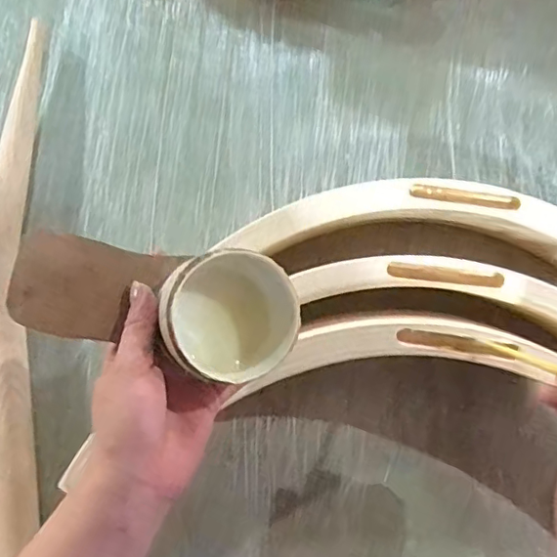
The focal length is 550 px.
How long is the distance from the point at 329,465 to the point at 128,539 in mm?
203

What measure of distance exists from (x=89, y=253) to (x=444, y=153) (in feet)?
1.237

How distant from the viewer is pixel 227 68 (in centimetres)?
60.6

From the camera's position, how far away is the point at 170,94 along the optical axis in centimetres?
59.3

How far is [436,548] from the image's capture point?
0.440m

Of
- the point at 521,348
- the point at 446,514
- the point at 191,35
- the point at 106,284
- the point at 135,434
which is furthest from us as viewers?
the point at 191,35

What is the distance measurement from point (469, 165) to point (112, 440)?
0.426 m

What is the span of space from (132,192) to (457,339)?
342 mm

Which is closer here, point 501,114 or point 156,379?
point 156,379

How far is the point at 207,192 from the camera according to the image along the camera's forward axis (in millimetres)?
554

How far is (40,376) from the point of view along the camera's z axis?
1.574 ft

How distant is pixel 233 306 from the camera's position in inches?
14.24

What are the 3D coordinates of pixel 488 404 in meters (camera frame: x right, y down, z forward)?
(0.181, 0.108, 0.477)

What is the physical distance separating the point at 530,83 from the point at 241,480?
0.490m

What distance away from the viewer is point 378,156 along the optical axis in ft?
1.841

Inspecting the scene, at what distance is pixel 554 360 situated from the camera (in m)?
0.391

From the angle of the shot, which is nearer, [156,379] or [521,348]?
[156,379]

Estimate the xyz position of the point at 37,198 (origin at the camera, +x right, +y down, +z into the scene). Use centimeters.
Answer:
(-23.8, -7.9, 54.6)

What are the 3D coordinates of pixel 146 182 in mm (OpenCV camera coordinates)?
(-133, -97, 558)

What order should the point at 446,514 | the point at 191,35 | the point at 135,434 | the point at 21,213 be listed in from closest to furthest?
1. the point at 135,434
2. the point at 446,514
3. the point at 21,213
4. the point at 191,35

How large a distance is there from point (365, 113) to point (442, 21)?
5.72 inches

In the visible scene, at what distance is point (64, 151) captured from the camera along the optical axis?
56.7 centimetres

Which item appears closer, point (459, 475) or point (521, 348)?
point (521, 348)
